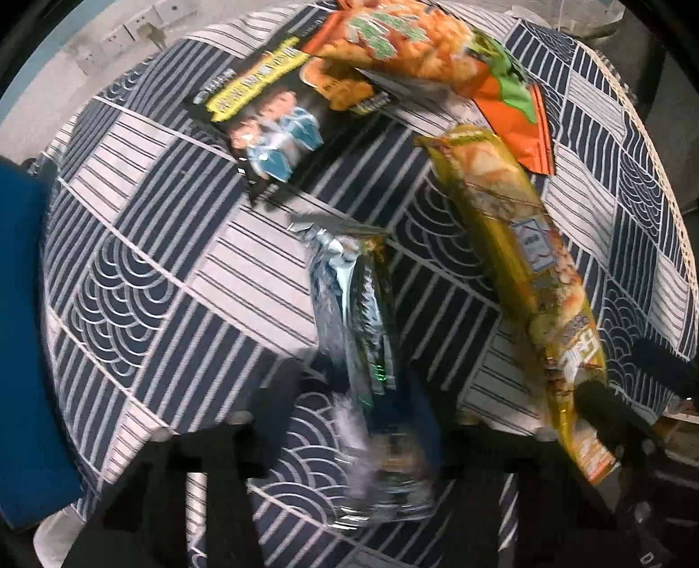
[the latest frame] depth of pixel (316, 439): 11.2 cm.
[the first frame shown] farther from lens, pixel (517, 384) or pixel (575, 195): Pixel (575, 195).
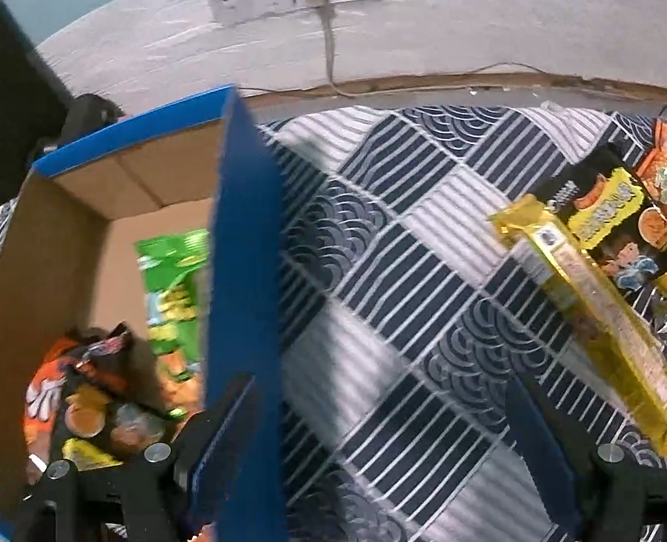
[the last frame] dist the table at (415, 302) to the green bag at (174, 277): 15.1 cm.
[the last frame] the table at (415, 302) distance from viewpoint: 24.2 cm.
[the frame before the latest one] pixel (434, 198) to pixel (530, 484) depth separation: 8.4 cm.
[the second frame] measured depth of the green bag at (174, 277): 21.1 cm.
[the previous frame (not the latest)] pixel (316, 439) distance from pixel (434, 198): 12.9 cm.
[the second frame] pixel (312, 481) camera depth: 22.1 cm.
